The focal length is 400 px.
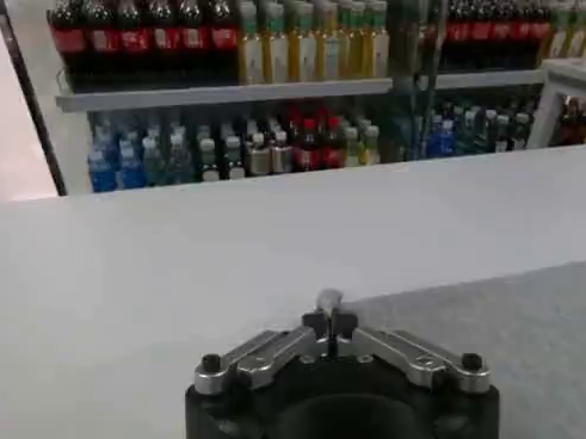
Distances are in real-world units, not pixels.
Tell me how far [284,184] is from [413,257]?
0.15m

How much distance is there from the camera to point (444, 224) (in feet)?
1.03

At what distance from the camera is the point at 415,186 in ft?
1.22

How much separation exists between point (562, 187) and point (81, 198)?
0.45 metres

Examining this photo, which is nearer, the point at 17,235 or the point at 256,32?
the point at 17,235

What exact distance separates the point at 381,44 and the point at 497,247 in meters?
0.96

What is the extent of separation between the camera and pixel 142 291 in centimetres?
24.8

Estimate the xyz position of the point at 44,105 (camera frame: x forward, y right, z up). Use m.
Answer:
(0.928, -0.574, 0.264)

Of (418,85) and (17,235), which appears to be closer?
(17,235)

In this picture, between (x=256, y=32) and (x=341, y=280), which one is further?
(x=256, y=32)

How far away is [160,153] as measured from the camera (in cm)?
110.5

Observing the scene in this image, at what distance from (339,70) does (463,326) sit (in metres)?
1.01

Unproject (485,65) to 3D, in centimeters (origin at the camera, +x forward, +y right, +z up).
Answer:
(122.0, 60.6, 48.6)

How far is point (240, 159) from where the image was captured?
117.1 cm

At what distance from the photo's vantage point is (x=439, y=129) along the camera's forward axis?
1.27 metres

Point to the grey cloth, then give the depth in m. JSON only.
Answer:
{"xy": [567, 345], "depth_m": 0.207}

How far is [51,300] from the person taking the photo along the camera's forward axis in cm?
24.2

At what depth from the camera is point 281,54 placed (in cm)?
105.4
